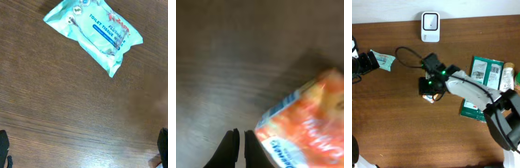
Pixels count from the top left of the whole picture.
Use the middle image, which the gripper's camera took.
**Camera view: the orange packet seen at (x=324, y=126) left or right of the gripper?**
Right.

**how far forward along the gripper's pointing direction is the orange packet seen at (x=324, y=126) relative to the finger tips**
Approximately 0.007 meters.

